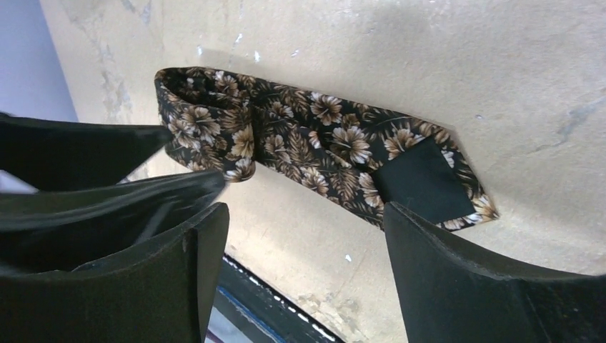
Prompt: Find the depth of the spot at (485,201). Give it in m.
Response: 0.157 metres

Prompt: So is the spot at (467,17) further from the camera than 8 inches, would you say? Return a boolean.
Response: false

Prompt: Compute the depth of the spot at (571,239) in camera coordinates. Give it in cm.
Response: 14.0 centimetres

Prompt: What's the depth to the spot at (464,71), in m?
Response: 0.144 metres

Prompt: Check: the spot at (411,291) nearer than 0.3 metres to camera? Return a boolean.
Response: true

